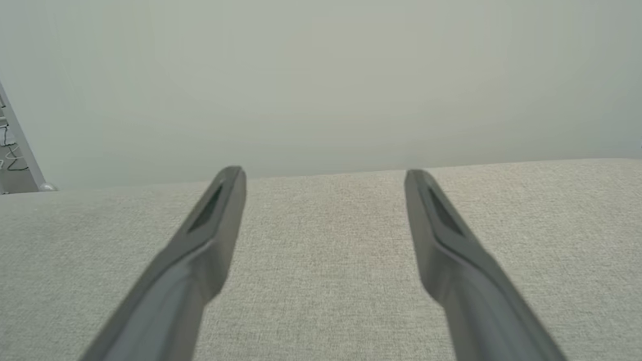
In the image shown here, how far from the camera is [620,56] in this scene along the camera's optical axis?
1.893 ft

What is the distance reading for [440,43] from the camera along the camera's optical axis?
0.597 metres

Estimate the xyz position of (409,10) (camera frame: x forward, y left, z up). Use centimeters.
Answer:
(57.7, -13.1, 25.3)

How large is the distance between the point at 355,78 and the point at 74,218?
0.440m

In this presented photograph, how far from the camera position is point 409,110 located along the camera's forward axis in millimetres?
657

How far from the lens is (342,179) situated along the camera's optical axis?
19.28 inches

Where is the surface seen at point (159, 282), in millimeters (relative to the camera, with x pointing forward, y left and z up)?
(76, 30, -19)

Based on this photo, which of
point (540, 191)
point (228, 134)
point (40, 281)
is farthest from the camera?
point (228, 134)

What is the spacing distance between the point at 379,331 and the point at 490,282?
21.8cm

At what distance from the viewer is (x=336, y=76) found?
643mm

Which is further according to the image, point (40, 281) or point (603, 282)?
point (40, 281)

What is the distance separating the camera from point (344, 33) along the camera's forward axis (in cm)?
60.6

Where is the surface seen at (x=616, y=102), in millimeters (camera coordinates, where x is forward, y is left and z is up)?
(611, -454, 119)

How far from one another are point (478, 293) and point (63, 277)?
1.280 ft

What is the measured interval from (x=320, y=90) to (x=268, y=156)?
16.3cm

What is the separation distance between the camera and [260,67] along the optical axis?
0.652 metres

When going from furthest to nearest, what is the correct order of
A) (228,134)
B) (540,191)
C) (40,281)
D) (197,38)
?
(228,134), (197,38), (540,191), (40,281)

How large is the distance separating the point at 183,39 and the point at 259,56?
0.429 feet

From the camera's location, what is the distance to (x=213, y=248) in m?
0.086

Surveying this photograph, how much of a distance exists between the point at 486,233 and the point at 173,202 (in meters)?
0.336

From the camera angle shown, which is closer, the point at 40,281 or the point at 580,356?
the point at 580,356

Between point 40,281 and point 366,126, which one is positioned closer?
point 40,281

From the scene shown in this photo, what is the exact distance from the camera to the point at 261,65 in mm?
650
